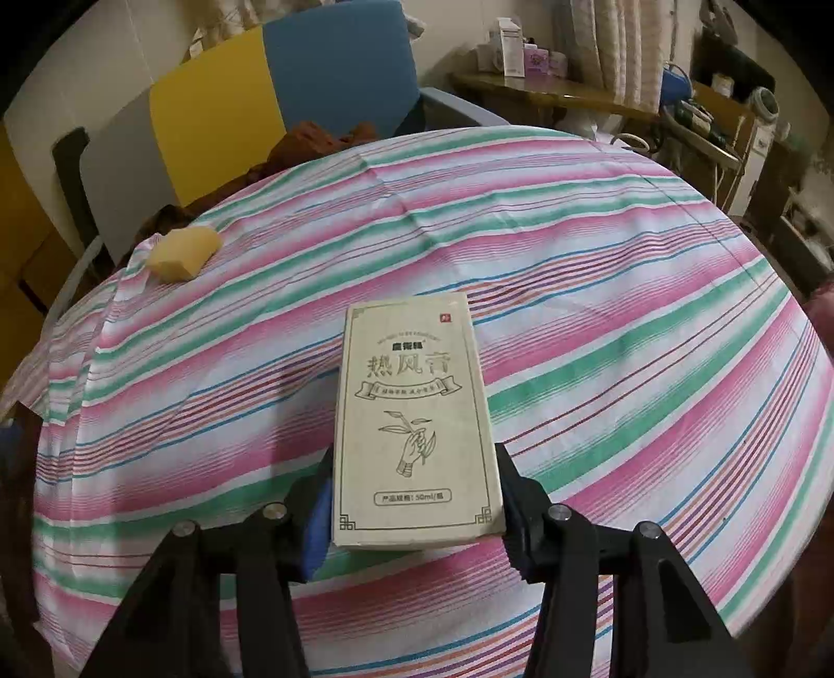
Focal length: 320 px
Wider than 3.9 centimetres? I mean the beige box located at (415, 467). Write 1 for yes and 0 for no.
1
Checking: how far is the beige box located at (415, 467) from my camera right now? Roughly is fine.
9 centimetres.
